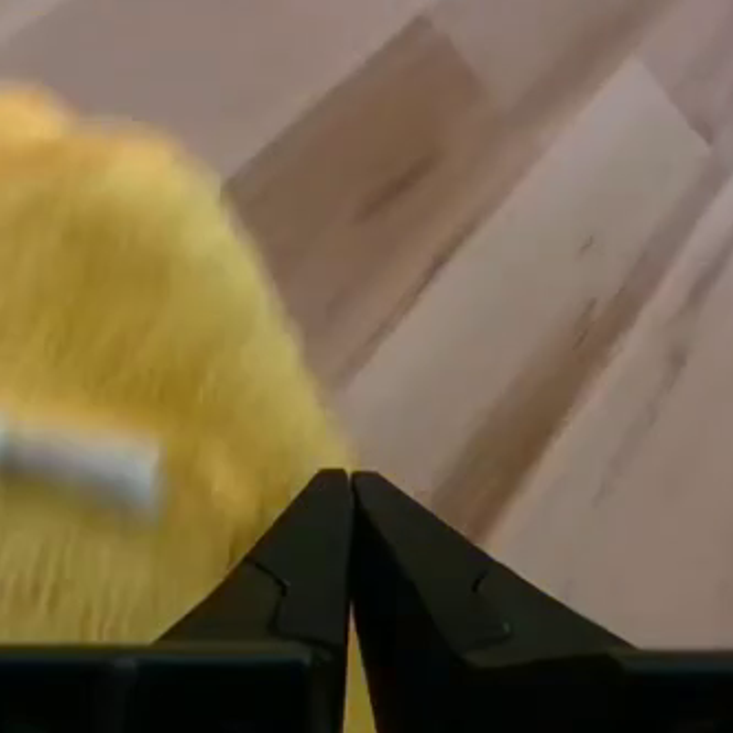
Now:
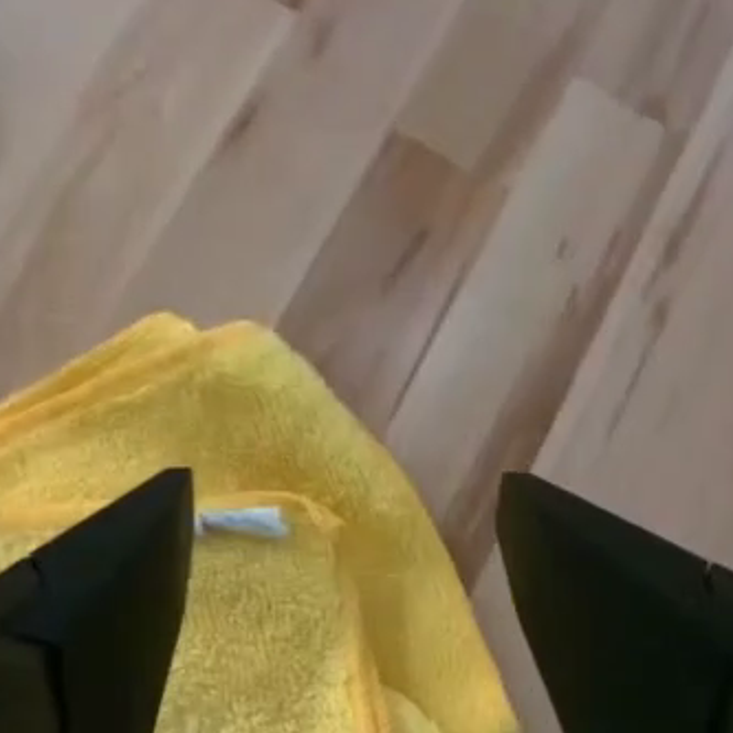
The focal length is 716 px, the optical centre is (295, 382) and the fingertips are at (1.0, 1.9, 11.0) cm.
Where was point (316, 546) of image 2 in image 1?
[201, 542]
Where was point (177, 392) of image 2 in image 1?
[23, 221]
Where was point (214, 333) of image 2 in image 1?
[107, 139]
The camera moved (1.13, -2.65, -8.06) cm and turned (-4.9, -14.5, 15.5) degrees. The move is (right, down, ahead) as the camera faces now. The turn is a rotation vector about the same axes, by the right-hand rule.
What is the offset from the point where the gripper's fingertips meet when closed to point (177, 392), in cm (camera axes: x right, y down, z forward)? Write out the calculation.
Match in image 1: (23, 221)
Lens distortion: small
Without the rotation = (23, 221) rotated by (4.9, 14.5, -15.5) degrees = (172, 221)
Shift in y = 221 - 392 = -171 px
Pixels from centre = 221 - 382 = -161 px
Depth = (focal length × move down - pixels from centre × move ahead) / shift = (716 × (-2.65) - (-161) × (-8.06)) / (-171) = (-1897.4 - 1297.66) / (-171) = -3195.06 / (-171) = 18.7 cm
Right of the camera = (x - centre x) × depth / focal length = (177 - 295) × 18.7 / 716 = -3.1 cm
Down from the camera = (y - centre y) × depth / focal length = (392 - 382) × 18.7 / 716 = 0.3 cm
Offset = (right, down, depth) - fingertips = (-3.1, 0.3, 18.7) - (1.0, 1.9, 11.0) = (-4.1, -1.6, 7.7) cm
Between the fingers? no
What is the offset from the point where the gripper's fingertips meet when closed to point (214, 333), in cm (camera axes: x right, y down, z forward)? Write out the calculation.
Match in image 1: (107, 139)
Lens distortion: small
Without the rotation = (107, 139) rotated by (4.9, 14.5, -15.5) degrees = (223, 116)
Shift in y = 116 - 333 = -217 px
Pixels from centre = 116 - 382 = -266 px
Depth = (focal length × move down - pixels from centre × move ahead) / shift = (716 × (-2.65) - (-266) × (-8.06)) / (-217) = (-1897.4 - 2143.96) / (-217) = -4041.36 / (-217) = 18.6 cm
Right of the camera = (x - centre x) × depth / focal length = (214 - 295) × 18.6 / 716 = -2.1 cm
Down from the camera = (y - centre y) × depth / focal length = (333 - 382) × 18.6 / 716 = -1.3 cm
Offset = (right, down, depth) - fingertips = (-2.1, -1.3, 18.6) - (1.0, 1.9, 11.0) = (-3.1, -3.2, 7.6) cm
Between the fingers? no
